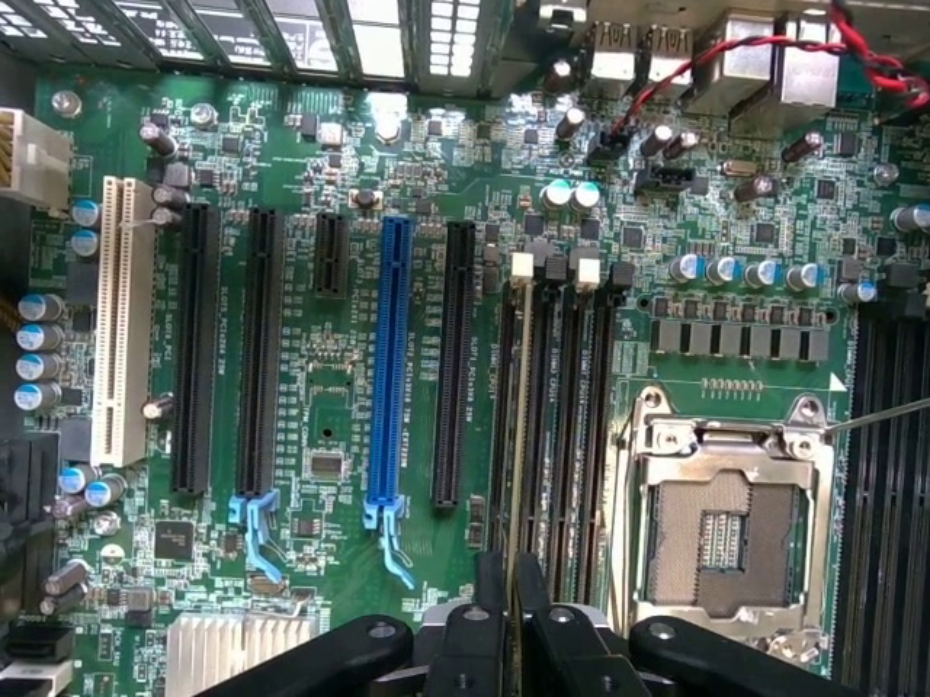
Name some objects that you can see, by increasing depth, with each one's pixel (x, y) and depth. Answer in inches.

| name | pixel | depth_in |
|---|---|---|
| silver heatsink | [204, 651] | 7.1 |
| green motherboard | [733, 307] | 7.7 |

